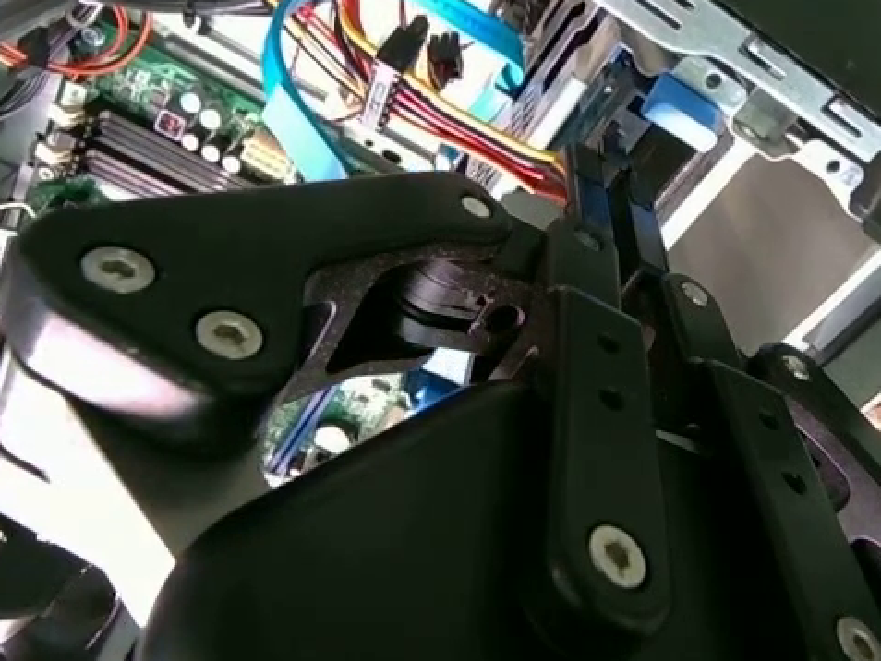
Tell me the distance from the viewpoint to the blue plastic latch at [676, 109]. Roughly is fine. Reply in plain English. Relative to the camera, the blue plastic latch at [676, 109] sits at a depth of 15 centimetres.
